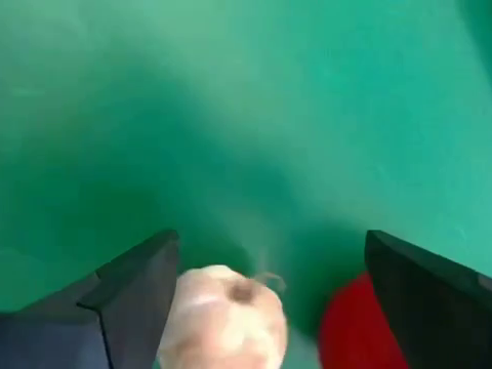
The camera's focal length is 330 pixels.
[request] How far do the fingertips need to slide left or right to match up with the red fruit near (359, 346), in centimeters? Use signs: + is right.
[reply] 3.2
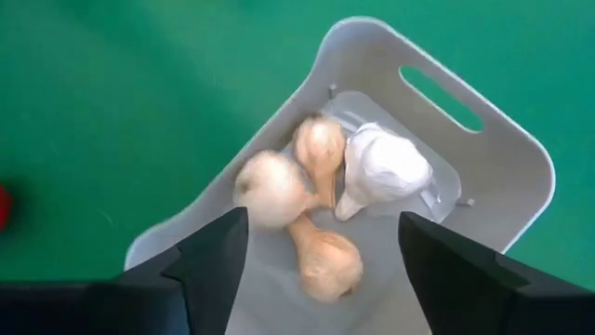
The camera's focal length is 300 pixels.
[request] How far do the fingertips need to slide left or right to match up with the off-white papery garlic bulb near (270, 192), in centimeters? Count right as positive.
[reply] -2.7
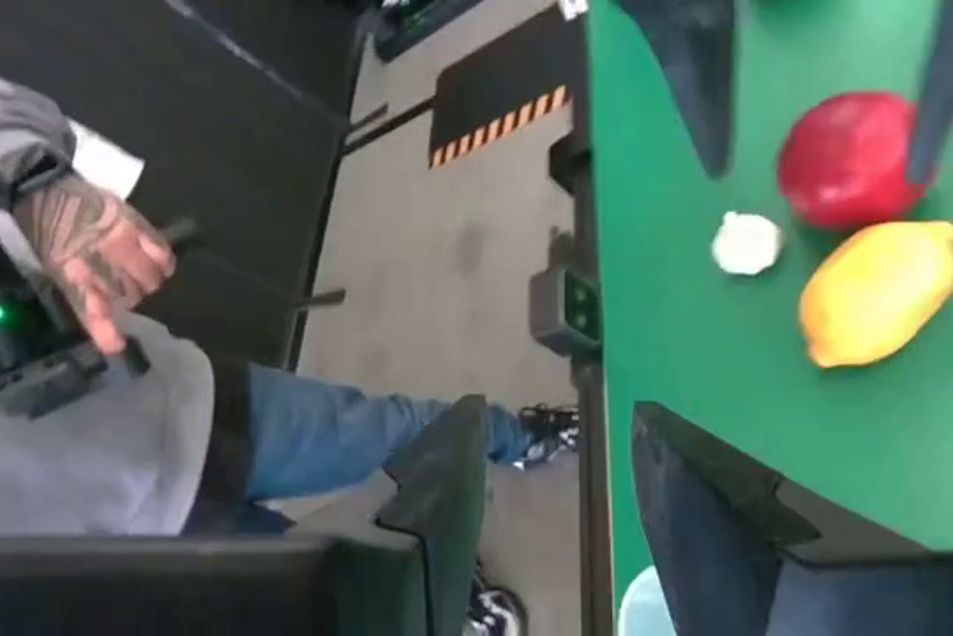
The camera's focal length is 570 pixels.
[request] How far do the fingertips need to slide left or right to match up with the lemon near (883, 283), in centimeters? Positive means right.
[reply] 15.2
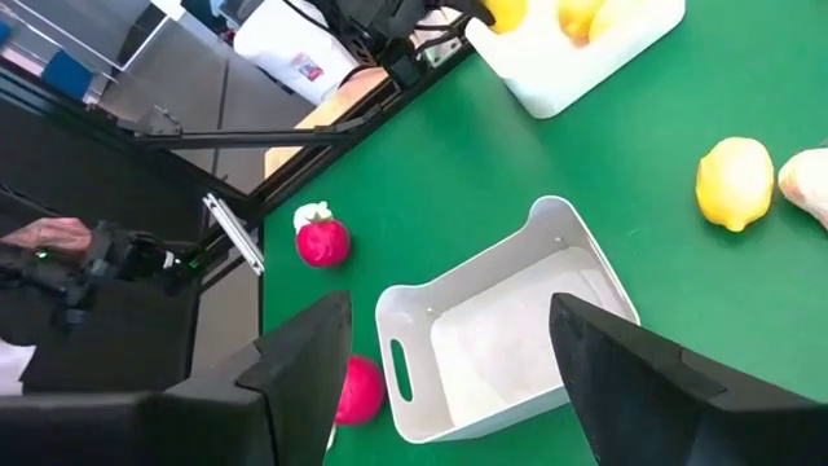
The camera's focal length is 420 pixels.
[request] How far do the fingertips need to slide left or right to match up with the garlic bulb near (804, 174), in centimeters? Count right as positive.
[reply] 24.5
